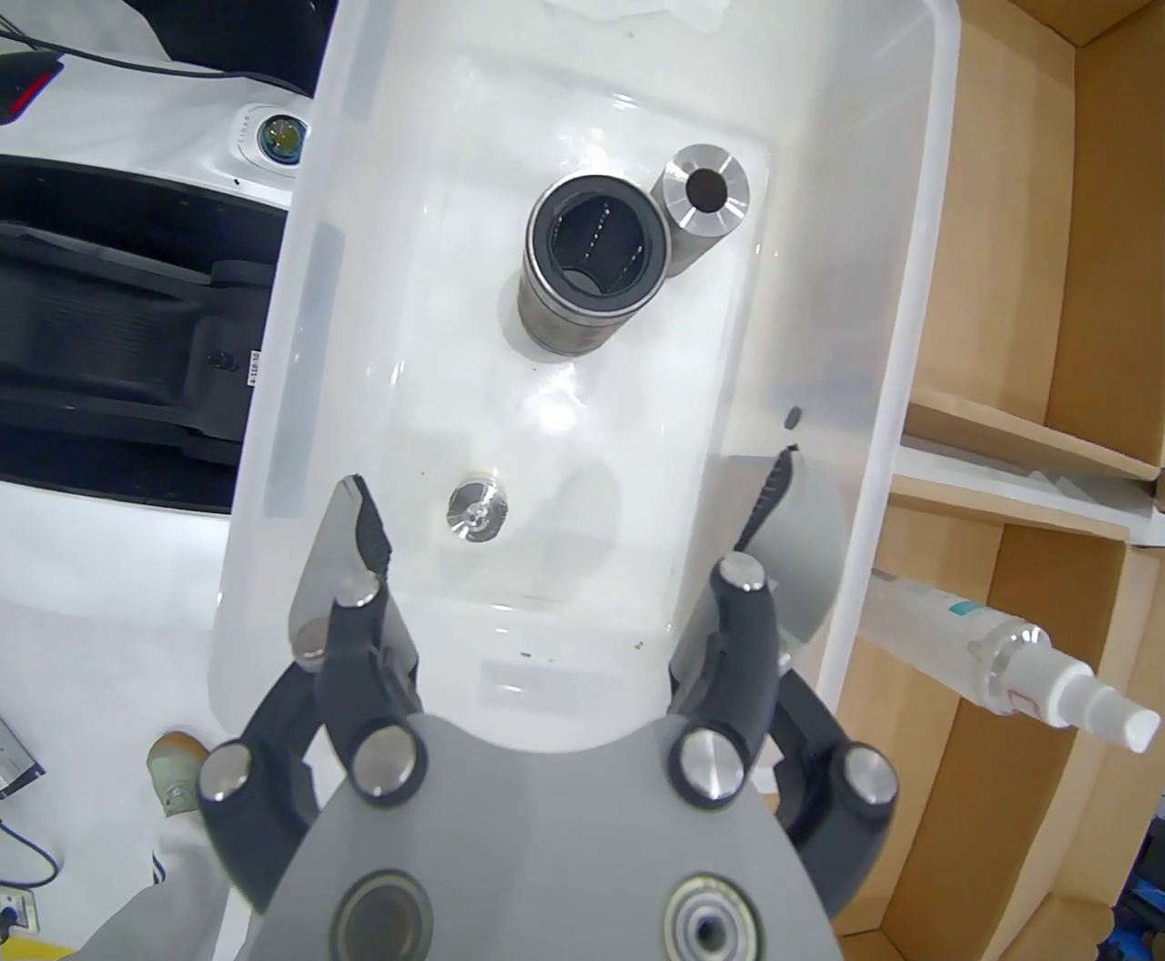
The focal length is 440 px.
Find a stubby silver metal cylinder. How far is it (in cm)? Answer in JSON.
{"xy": [702, 195], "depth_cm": 17.3}
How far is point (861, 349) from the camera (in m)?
0.15
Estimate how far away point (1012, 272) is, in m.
0.25
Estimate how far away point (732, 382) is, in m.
0.23
